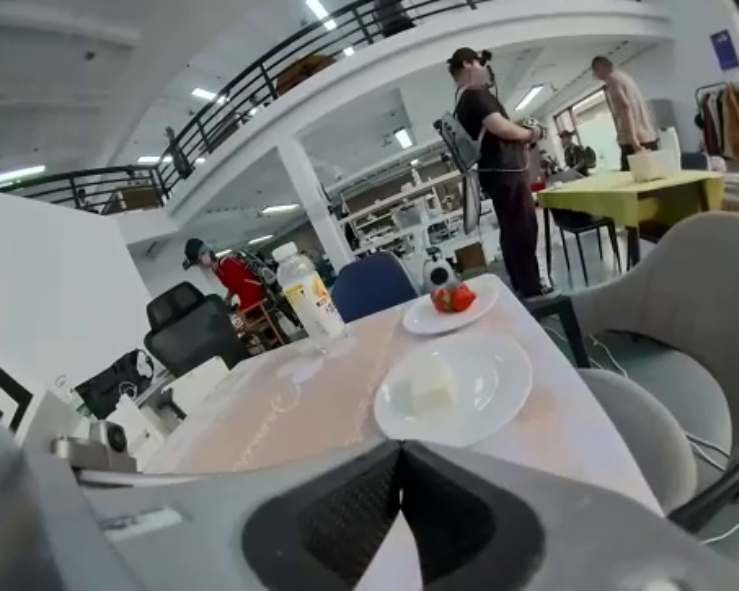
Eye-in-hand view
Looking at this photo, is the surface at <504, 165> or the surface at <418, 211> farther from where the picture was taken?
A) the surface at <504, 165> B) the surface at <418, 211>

B) the surface at <418, 211>

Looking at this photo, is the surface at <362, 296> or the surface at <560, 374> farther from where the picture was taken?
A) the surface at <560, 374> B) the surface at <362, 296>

B) the surface at <362, 296>

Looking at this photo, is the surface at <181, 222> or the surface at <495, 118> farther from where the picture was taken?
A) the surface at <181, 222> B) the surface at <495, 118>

A) the surface at <181, 222>

